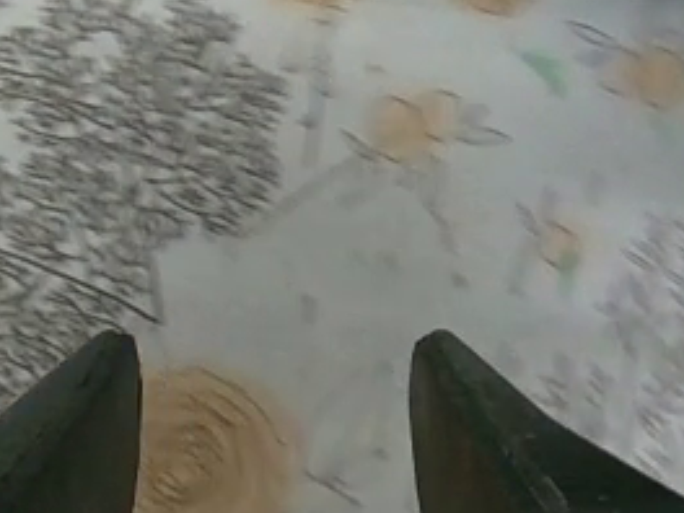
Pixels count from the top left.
In this image, the depth of the spot at column 208, row 143 is roughly 20.8 centimeters.
The z-distance from the camera to the spot at column 325, row 71 is 21.5 centimeters.
The distance from the camera to the spot at column 229, row 457 comes out to 21.1 centimeters.
Judging by eye, the spot at column 457, row 356 is 13.0 centimeters from the camera.
From the viewpoint of this photo, the spot at column 55, row 213 is 19.9 centimeters away.
From the viewpoint of this photo, the spot at column 532, row 480 is 9.3 centimeters away.
Seen from the camera, the spot at column 465, row 291 lies at a depth of 22.6 centimeters.
